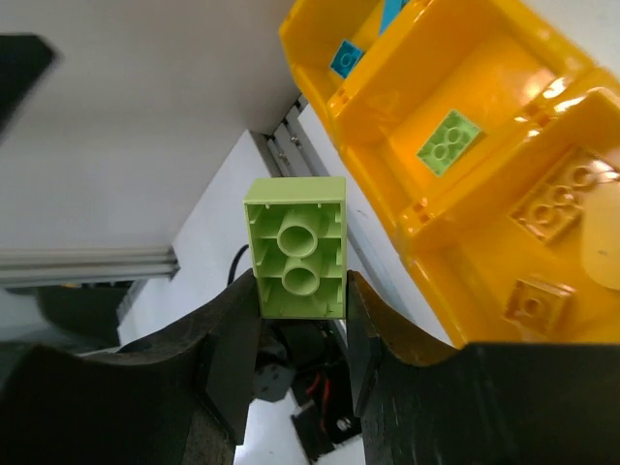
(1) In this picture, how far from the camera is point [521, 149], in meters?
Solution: The camera is 0.213 m from point [521, 149].
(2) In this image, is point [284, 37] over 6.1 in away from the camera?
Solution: yes
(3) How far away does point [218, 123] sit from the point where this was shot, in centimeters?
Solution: Close to 49.0 cm.
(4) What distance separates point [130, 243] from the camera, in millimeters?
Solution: Around 612 mm.
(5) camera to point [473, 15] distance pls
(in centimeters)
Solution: 27.3 cm.
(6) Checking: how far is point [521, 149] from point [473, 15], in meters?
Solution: roughly 0.126 m
